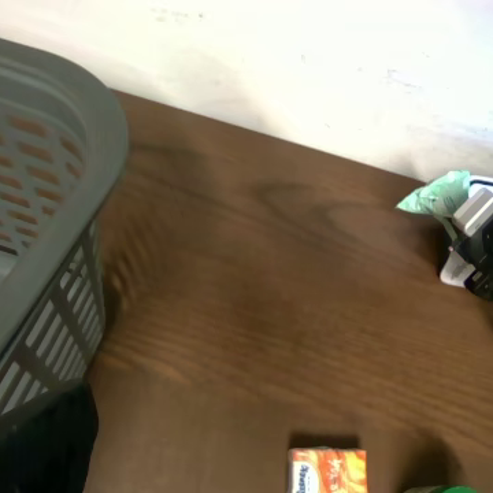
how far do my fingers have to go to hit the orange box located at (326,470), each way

20 mm to the right, 288 mm down, 202 mm forward

